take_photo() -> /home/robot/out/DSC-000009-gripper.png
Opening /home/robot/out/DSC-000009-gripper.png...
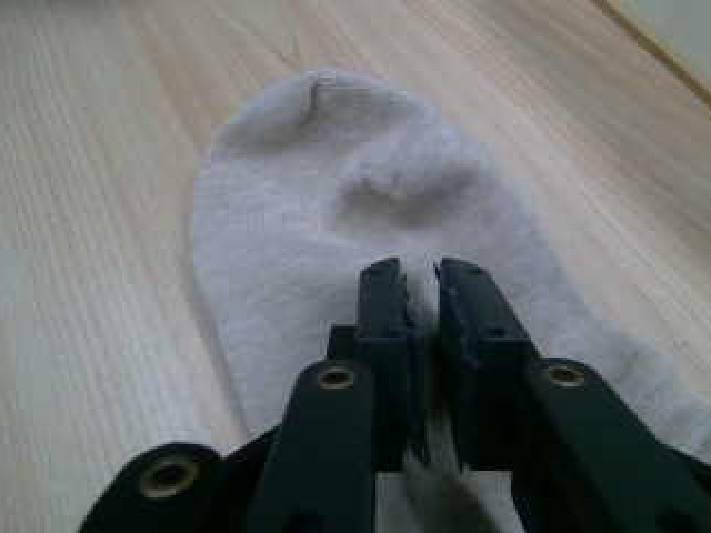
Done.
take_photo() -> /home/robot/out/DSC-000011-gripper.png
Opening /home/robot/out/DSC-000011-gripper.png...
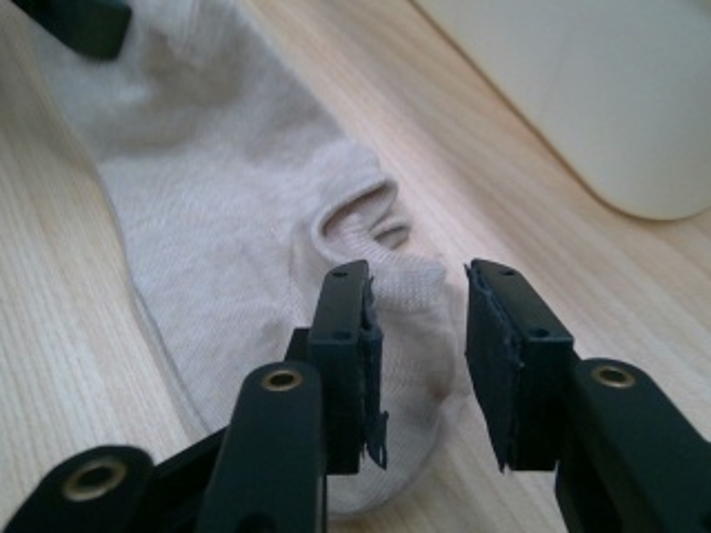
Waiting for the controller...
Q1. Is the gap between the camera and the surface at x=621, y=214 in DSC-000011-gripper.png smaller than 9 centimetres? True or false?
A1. False

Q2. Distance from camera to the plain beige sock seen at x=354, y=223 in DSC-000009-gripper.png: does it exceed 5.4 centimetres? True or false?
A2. True

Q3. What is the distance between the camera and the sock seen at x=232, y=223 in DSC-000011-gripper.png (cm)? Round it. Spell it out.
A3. Fifteen centimetres

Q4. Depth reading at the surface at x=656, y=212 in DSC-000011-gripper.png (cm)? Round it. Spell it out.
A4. Fifteen centimetres

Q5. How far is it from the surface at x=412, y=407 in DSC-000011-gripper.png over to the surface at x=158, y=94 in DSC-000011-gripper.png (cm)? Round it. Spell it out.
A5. Twelve centimetres

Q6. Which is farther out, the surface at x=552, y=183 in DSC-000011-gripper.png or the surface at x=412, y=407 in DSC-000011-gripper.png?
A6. The surface at x=552, y=183 in DSC-000011-gripper.png

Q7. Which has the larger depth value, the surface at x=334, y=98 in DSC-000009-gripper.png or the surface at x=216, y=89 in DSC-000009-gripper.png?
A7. The surface at x=216, y=89 in DSC-000009-gripper.png

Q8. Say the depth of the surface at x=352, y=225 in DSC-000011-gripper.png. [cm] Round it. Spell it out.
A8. Fourteen centimetres

